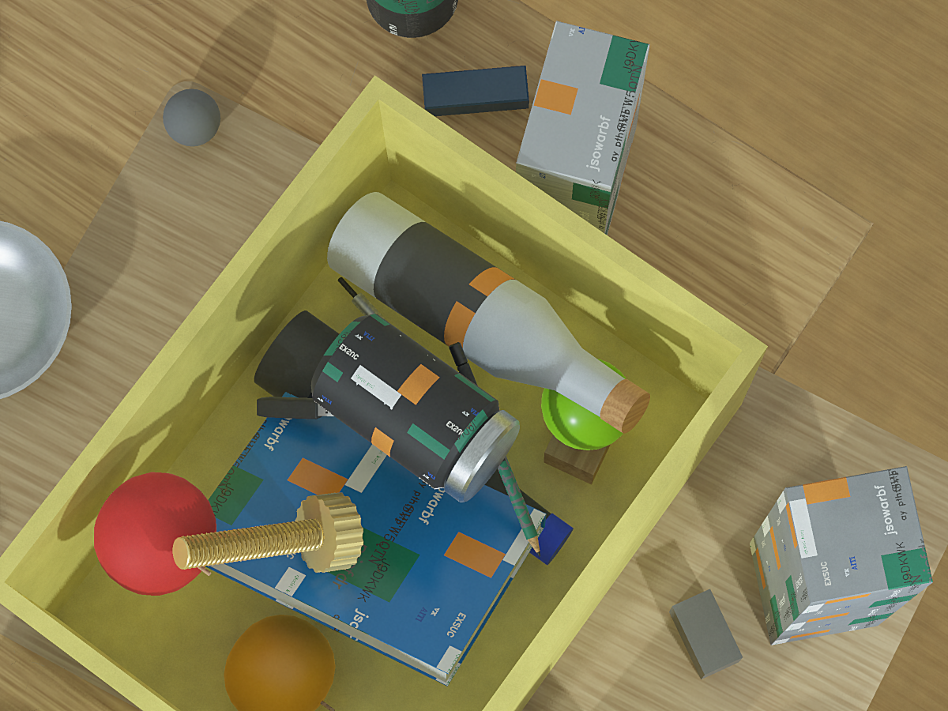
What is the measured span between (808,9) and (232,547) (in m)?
1.44

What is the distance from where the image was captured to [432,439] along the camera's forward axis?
1436 mm

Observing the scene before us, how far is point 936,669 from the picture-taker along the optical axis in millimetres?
2487

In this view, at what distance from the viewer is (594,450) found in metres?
1.57

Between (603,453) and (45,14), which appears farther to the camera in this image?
(45,14)

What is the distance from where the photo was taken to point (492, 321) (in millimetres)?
1501

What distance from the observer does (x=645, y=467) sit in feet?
5.27

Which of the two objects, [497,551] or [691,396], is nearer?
[497,551]

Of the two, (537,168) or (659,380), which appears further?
(659,380)

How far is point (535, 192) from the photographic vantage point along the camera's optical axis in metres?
1.48

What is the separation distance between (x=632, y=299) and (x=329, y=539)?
0.25 metres

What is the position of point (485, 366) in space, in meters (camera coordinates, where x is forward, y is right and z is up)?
(1.515, 0.007, -0.007)

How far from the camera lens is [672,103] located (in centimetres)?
166.9

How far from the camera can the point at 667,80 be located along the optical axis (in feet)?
8.67

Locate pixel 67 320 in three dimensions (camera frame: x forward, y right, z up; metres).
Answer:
(1.602, -0.275, 0.024)

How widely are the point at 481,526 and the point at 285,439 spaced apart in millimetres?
142

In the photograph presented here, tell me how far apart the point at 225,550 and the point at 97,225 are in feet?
1.09
